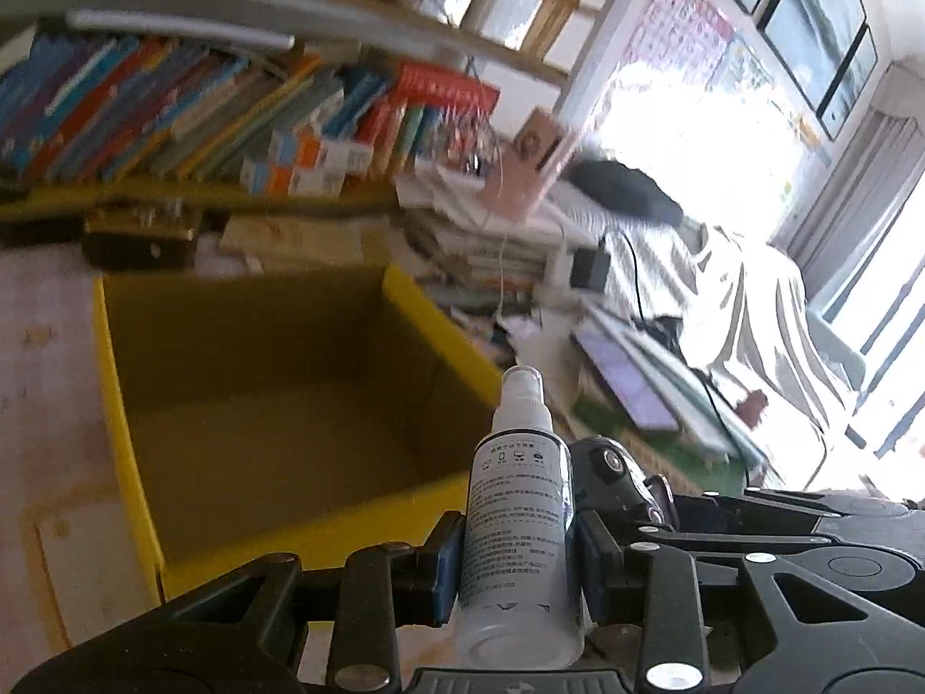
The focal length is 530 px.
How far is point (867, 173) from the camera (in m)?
2.883
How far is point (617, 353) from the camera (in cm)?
62.0
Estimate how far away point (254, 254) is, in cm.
56.0
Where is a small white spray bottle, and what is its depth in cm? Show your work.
Location: (520, 530)
Endpoints: (465, 516), (573, 520)
Span in the image = sqrt((573 - 465)^2 + (520 - 516)^2) = 108 px
True span ≈ 2.7 cm
Distance from the camera = focal length * true span / span in the image = 530 * 2.7 / 108 = 13.2 cm
